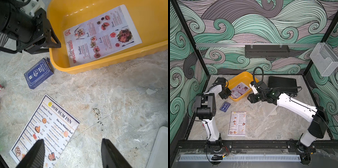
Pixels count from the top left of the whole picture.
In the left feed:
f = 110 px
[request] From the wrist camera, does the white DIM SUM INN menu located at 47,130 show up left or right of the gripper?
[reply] left
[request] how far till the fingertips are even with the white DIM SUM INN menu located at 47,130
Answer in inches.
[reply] 6.5
